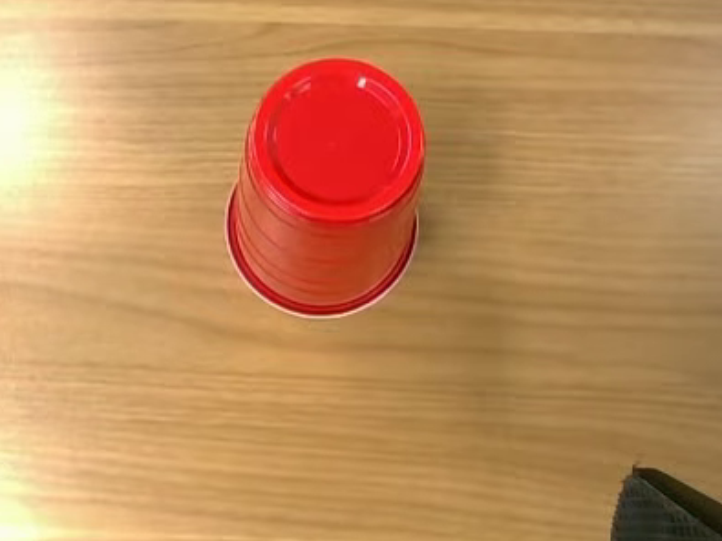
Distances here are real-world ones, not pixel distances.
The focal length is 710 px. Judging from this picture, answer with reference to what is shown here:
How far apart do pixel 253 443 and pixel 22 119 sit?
0.21 metres

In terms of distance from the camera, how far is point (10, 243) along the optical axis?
34.0 cm

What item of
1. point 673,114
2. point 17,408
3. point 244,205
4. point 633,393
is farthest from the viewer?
point 673,114

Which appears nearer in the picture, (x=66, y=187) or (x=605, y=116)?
(x=66, y=187)

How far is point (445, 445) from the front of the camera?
0.34 metres

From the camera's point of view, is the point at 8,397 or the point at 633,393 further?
the point at 633,393

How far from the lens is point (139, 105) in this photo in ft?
1.19

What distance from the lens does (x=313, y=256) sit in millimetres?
276

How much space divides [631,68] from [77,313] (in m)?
0.32

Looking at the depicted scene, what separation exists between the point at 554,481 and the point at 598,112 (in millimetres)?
189

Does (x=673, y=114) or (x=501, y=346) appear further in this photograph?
(x=673, y=114)

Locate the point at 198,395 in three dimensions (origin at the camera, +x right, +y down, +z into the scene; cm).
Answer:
(-7.8, 6.0, 33.6)

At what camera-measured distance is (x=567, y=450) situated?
0.35m

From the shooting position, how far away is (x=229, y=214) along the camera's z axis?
355 mm

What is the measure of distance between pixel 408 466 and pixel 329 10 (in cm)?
24.1

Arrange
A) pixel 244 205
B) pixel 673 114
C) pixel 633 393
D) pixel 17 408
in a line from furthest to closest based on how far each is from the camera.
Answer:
pixel 673 114
pixel 633 393
pixel 17 408
pixel 244 205

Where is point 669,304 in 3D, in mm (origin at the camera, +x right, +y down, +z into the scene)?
(150, 16, 369)

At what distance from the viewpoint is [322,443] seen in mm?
338

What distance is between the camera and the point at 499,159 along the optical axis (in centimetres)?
37.5

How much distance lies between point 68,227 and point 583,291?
0.26 m

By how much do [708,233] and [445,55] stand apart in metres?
0.16

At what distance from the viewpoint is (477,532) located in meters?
0.34

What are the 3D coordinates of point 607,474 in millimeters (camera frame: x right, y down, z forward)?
(113, 95, 349)
